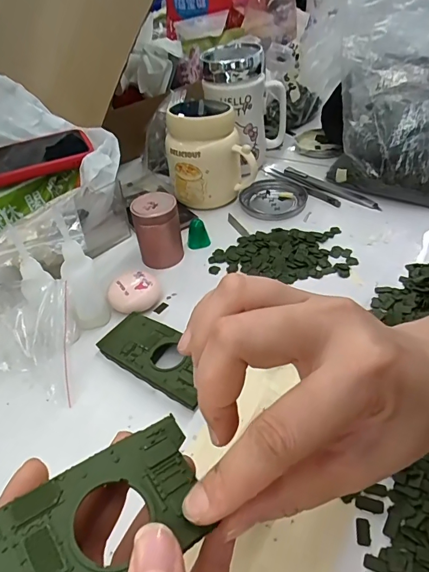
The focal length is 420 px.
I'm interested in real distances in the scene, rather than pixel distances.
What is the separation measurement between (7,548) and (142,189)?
1.498 feet

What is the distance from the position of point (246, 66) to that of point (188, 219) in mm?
187

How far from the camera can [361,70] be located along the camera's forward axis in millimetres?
492

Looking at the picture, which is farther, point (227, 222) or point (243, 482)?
point (227, 222)

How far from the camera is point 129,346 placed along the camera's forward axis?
33.7 cm

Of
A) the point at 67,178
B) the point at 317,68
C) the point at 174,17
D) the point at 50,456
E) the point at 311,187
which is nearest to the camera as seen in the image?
the point at 50,456

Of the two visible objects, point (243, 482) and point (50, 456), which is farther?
point (50, 456)

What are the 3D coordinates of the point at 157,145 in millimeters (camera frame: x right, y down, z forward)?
(-78, -192, 570)

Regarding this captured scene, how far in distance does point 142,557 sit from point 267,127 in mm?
604

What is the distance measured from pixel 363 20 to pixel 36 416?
1.969 feet

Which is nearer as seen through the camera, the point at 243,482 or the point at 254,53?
the point at 243,482

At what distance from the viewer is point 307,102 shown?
0.658 m

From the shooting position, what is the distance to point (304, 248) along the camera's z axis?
16.82 inches

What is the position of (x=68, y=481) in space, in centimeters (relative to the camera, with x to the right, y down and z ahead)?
(-5.3, 7.0, 15.1)

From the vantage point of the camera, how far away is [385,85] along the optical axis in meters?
0.474

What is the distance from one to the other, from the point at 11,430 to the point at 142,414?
9.8 cm

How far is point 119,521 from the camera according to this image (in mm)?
177

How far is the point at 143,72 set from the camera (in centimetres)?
57.0

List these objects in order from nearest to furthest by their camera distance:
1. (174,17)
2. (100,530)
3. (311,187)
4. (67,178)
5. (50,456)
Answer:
(100,530), (50,456), (67,178), (311,187), (174,17)

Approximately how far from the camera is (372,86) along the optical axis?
0.488 meters

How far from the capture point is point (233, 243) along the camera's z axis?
0.454 m

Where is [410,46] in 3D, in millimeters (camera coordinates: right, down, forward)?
(222, -270, 472)

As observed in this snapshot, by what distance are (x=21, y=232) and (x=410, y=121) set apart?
418 millimetres
